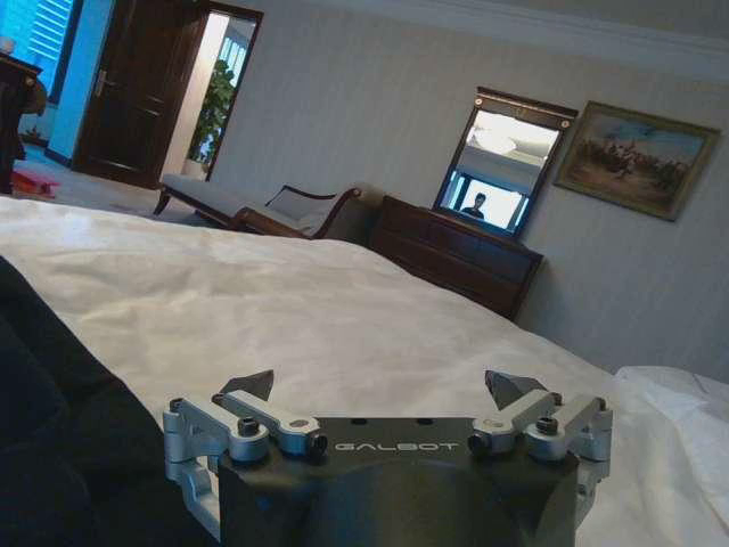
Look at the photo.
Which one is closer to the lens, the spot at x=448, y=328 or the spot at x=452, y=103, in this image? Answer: the spot at x=448, y=328
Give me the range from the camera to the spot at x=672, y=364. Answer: 285 cm
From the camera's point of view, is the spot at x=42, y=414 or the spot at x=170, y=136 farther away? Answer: the spot at x=170, y=136
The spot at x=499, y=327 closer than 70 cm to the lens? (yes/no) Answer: no
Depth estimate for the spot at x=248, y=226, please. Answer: 189 cm
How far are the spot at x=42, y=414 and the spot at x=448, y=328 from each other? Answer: 75 cm
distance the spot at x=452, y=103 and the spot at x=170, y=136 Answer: 312 cm
